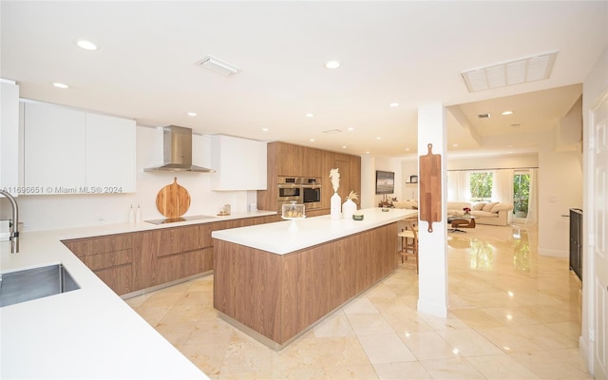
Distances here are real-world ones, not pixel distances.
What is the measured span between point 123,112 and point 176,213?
1737 mm

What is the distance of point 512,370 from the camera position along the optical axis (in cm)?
201

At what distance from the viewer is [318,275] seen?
8.62 feet

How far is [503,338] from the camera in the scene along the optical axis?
2.43m

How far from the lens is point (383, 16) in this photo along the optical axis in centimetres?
140

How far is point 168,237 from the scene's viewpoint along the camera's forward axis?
3680 mm

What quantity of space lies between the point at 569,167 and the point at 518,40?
4.94 m

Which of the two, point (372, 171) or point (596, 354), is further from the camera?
point (372, 171)

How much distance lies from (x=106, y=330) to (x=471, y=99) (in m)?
3.30

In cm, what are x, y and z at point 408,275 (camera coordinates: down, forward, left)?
(134, 418, -164)

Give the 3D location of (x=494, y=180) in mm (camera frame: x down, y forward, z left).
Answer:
(-324, 9641, -6848)

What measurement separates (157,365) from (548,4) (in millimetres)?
2232

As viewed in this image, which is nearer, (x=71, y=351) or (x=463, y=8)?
(x=71, y=351)

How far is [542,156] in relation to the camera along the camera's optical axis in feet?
17.1

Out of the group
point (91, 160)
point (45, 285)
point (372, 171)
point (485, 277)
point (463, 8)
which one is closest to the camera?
point (463, 8)

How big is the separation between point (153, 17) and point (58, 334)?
151cm

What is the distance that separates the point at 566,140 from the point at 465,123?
1670mm

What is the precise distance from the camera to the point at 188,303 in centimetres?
320

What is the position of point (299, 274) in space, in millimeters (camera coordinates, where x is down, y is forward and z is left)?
(754, 2406, 38)

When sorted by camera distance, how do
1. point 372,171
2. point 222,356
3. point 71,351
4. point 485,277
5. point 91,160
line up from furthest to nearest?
point 372,171, point 485,277, point 91,160, point 222,356, point 71,351

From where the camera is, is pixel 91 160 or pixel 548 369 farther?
pixel 91 160

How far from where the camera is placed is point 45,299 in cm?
124

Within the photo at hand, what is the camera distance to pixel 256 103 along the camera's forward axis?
2896mm
